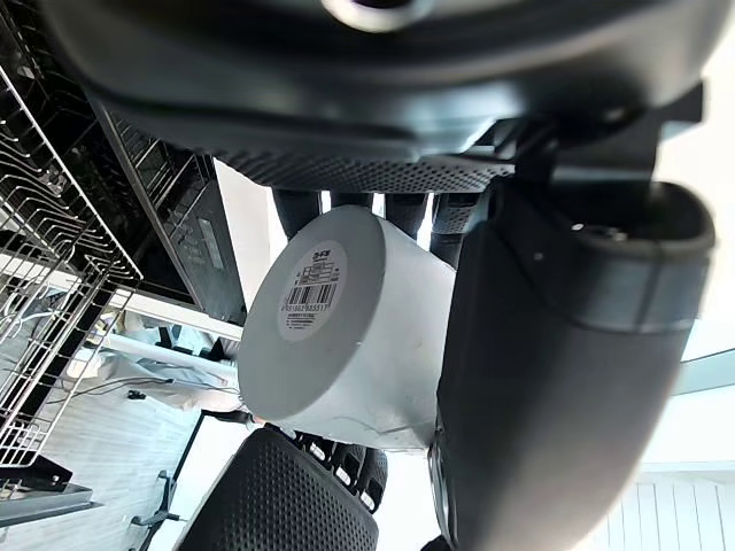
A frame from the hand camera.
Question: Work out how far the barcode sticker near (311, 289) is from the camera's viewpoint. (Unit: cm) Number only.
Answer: 10.2

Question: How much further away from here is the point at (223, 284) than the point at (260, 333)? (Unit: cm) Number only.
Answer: 43.6

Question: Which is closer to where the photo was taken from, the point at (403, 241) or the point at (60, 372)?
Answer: point at (403, 241)

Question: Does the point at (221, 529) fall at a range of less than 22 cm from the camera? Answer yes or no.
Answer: Yes

